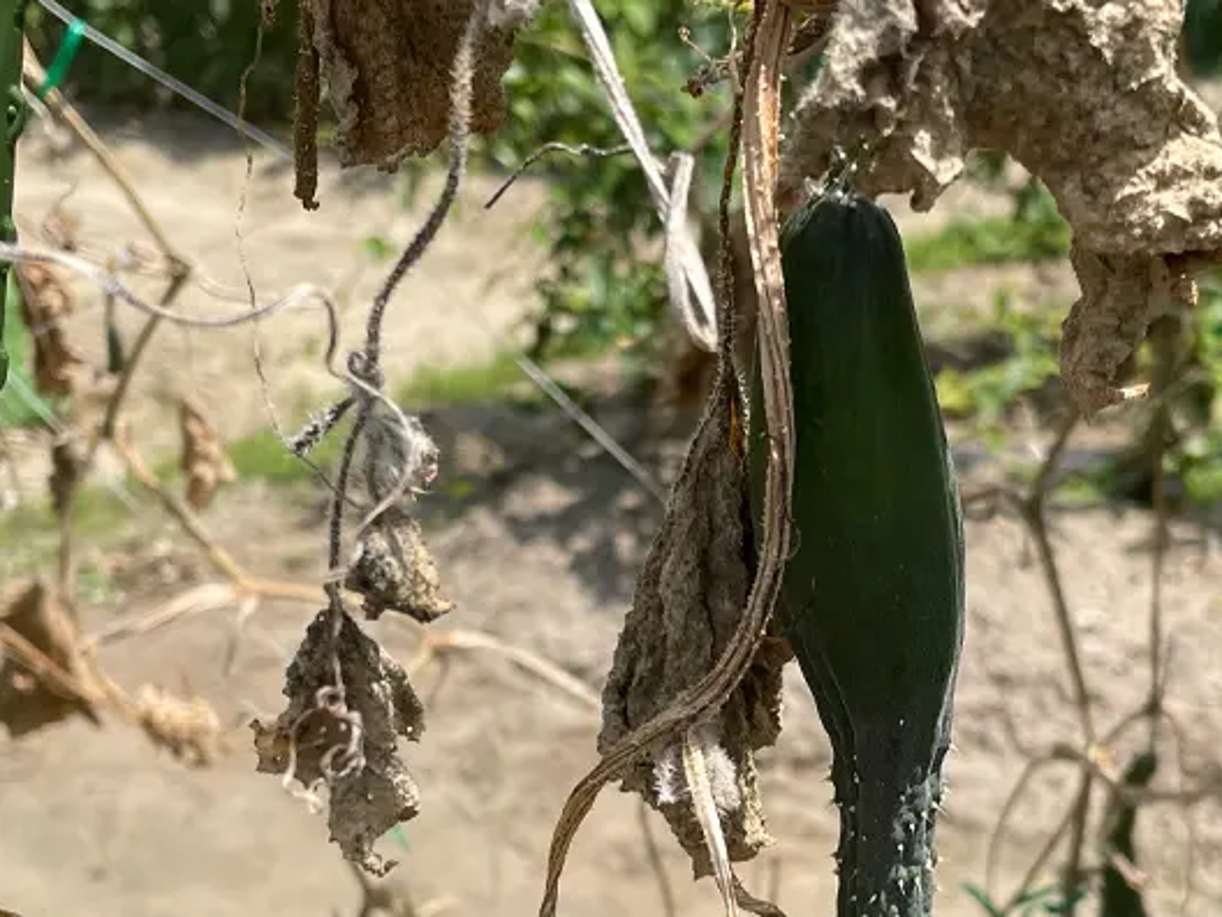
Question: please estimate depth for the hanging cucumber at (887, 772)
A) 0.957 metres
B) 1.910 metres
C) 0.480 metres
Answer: C

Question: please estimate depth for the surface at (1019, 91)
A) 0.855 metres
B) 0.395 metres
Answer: B

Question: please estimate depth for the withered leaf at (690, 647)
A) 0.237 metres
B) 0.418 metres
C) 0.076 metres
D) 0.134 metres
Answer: B

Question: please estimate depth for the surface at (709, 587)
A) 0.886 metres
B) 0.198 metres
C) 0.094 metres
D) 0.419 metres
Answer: D

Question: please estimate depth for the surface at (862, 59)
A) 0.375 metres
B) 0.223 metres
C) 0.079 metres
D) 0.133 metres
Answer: A

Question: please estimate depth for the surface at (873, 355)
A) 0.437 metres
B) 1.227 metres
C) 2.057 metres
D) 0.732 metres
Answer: A

